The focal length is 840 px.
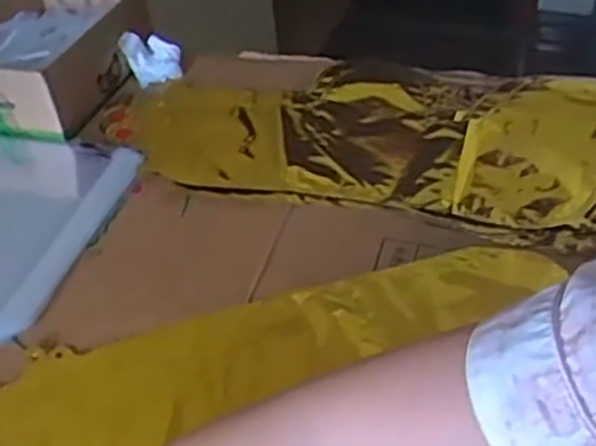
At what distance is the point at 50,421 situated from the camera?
0.51 m

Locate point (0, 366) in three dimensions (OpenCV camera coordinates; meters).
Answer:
(-0.192, 0.093, 0.542)

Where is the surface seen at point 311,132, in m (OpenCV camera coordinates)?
(0.012, -0.080, 0.740)

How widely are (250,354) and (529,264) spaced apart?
8.60 inches

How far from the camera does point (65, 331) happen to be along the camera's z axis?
0.57 metres

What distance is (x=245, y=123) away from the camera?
764 millimetres

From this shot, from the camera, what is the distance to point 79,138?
76.0 cm

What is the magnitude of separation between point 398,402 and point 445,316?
272 millimetres

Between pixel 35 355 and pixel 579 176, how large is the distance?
445mm

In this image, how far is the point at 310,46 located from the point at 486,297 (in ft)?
7.11

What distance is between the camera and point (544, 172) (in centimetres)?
69.9

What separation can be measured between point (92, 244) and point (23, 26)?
0.30 metres

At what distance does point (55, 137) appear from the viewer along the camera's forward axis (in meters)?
0.75

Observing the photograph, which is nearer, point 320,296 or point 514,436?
point 514,436

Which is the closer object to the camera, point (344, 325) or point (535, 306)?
point (535, 306)

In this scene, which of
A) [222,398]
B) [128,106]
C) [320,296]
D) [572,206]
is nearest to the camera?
[222,398]

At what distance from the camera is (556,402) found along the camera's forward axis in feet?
0.92

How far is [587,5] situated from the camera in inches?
107.79

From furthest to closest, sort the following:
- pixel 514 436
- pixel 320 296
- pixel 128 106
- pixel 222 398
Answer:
pixel 128 106 → pixel 320 296 → pixel 222 398 → pixel 514 436

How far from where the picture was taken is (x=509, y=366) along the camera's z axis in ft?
0.95

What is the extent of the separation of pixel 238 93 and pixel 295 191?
16.7cm

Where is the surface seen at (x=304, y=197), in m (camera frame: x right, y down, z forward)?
(0.006, -0.021, 0.672)
